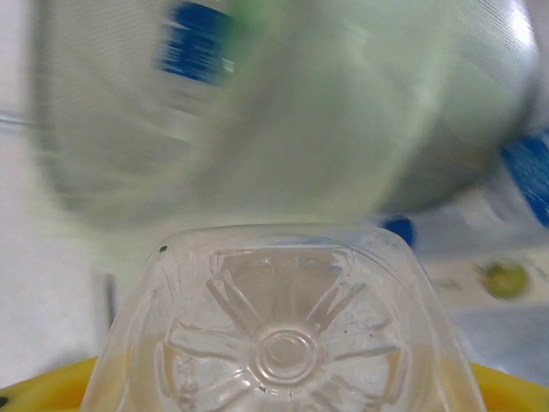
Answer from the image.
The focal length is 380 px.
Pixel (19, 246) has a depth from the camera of 75.9 cm.
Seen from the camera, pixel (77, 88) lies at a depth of 25.4 cm.
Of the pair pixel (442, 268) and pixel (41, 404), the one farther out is pixel (442, 268).
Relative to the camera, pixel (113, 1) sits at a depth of 26.8 cm.
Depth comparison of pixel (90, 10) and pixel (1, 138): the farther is pixel (1, 138).
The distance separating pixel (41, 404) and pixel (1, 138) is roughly 93.5 cm.
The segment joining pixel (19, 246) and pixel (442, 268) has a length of 80.1 cm.
